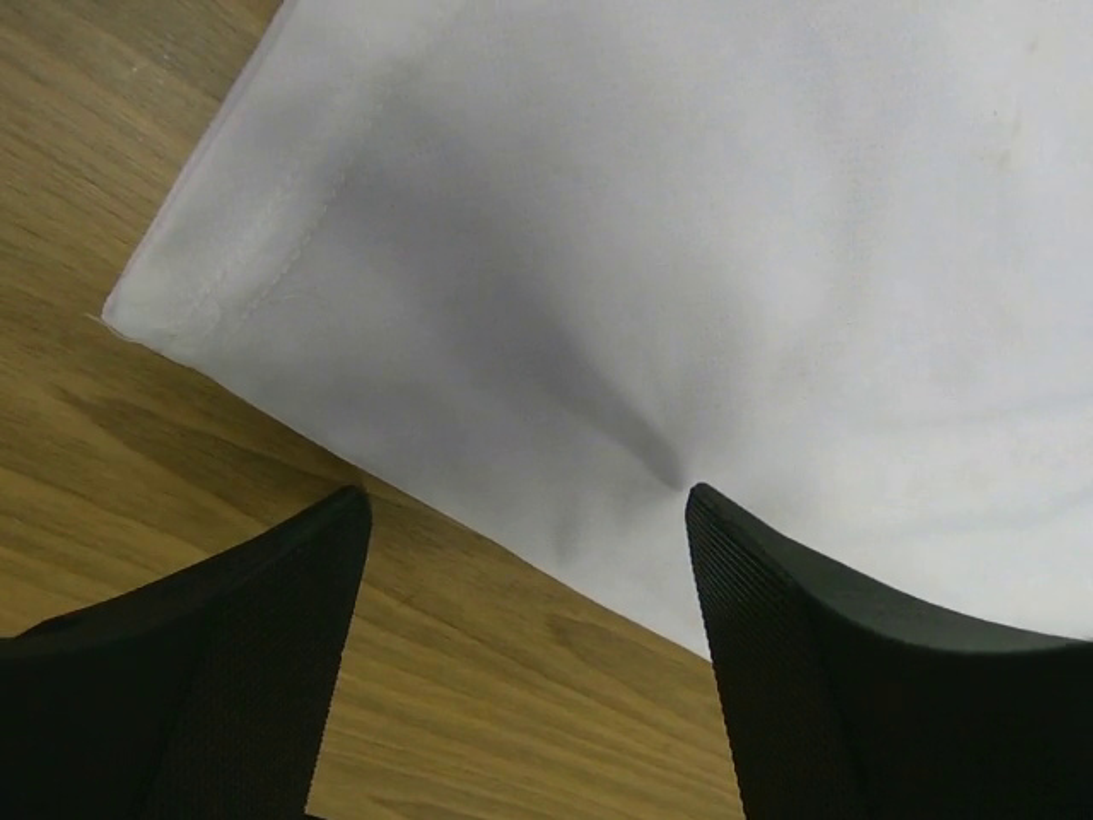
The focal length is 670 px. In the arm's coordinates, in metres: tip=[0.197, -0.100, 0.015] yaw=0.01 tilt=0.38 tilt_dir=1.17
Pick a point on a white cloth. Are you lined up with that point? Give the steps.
White cloth: pixel (564, 260)
Spot straight below the gripper: (518, 483)
Offset right in the image ≈ 0.011 m
Offset up in the image ≈ 0.052 m
Image right, in the arm's axes = (cos(yaw), sin(yaw)) = (cos(0.01), sin(0.01)) = (1.000, 0.010)
Image up, in the arm's axes = (-sin(yaw), cos(yaw)) = (-0.010, 1.000)
Move = offset right × image right + offset up × image up = 0.011 × (1.000, 0.010) + 0.052 × (-0.010, 1.000) = (0.010, 0.052) m
Target = tip + move = (0.197, -0.100) + (0.010, 0.052) = (0.207, -0.048) m
Length of the move = √(0.010² + 0.052²) = 0.053 m
Lined up (within 0.02 m)? 0.053 ≥ 0.02, so no
